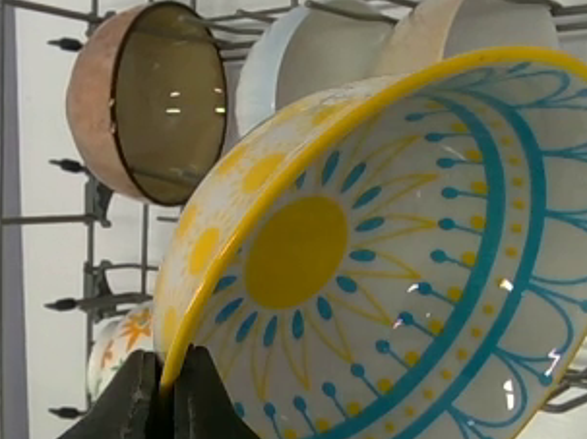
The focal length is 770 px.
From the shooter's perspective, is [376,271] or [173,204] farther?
[173,204]

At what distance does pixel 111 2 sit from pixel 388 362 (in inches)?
20.25

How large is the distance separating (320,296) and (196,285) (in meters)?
0.083

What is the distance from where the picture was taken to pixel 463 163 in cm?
19.5

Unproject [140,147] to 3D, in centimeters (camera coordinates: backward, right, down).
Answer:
(-49.2, -10.0, -4.6)

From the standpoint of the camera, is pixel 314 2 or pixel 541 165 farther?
pixel 314 2

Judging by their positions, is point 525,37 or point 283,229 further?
point 525,37

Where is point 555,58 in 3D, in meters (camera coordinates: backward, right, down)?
(-0.156, 0.050, -0.031)

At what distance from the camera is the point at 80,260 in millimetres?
683

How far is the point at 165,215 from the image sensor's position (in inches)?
22.89

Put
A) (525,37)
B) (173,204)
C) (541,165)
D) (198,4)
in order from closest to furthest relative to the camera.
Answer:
(541,165)
(525,37)
(173,204)
(198,4)

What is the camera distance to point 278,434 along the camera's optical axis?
0.191 meters

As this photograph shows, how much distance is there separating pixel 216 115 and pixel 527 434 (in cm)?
28.7

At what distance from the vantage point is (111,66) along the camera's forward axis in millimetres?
432

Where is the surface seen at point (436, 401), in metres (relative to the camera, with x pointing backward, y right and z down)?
(-0.205, 0.037, 0.048)

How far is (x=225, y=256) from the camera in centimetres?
12.6

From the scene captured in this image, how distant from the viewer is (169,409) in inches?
4.48

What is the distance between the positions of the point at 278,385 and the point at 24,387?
635 millimetres

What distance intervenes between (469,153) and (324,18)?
243 millimetres

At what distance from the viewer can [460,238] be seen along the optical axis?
0.206 meters

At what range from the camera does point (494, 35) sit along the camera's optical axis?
38.4 cm

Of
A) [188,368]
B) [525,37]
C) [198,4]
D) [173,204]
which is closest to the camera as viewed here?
[188,368]
